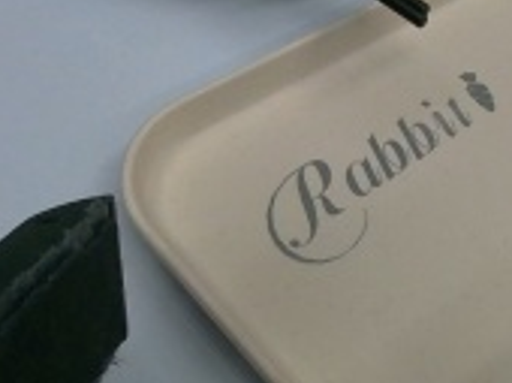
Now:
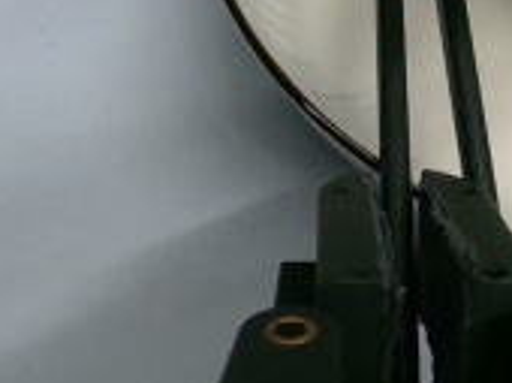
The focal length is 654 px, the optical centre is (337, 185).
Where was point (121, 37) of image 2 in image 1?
out of view
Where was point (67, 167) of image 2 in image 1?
out of view
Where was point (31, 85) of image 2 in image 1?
out of view
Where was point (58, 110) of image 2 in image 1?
out of view
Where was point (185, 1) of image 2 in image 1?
out of view
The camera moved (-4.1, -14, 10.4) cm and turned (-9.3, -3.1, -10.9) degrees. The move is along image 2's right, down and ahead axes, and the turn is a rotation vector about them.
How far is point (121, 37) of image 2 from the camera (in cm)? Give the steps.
In image 1: out of view, so can't triangulate
Depth ≈ 15.5 cm
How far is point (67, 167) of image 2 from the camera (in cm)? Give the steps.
In image 1: out of view, so can't triangulate
Depth ≈ 13.7 cm
